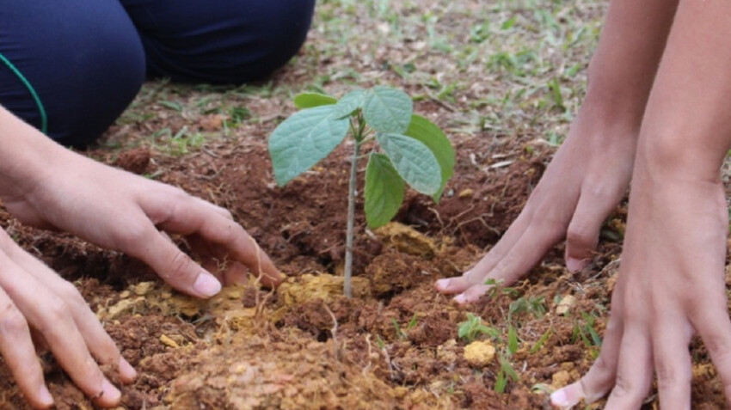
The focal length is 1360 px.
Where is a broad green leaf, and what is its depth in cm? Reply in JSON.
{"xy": [435, 146], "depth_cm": 89.7}
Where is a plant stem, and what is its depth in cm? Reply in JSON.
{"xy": [350, 223], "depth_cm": 90.9}
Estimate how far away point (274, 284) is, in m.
0.943
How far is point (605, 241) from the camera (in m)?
0.942
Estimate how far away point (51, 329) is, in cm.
76.0
